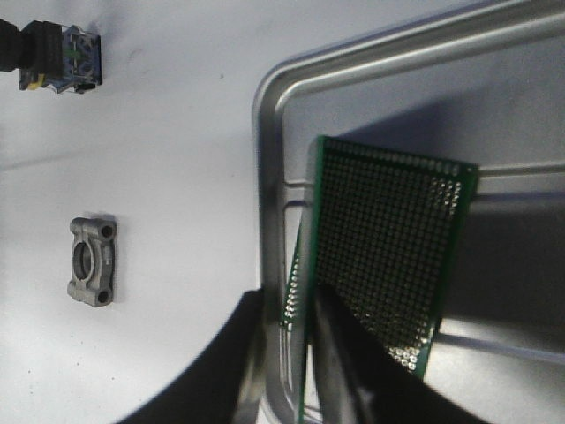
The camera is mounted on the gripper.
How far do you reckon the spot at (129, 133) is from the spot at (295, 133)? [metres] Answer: ~0.130 metres
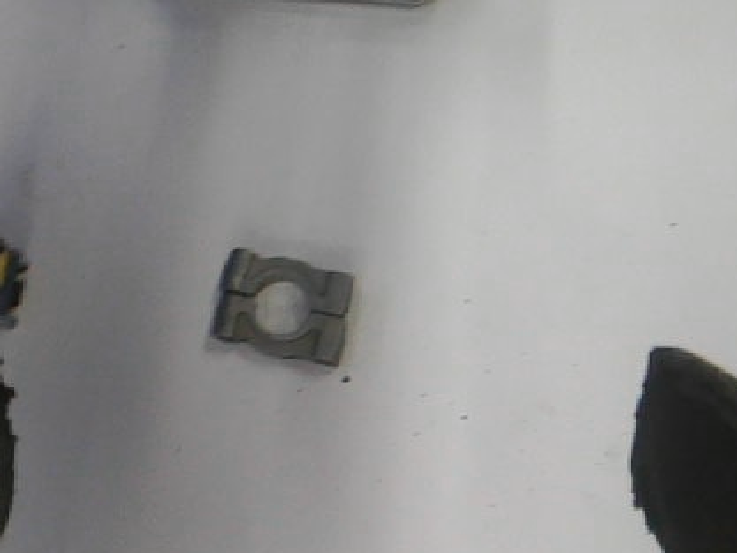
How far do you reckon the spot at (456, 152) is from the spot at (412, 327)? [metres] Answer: ~0.082 metres
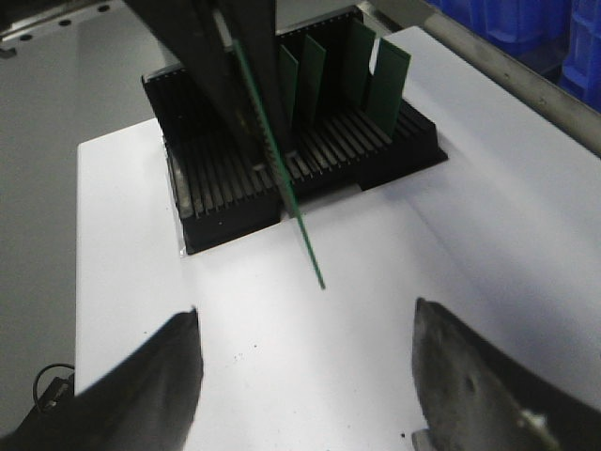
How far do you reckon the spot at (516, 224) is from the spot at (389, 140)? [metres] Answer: ~0.133 metres
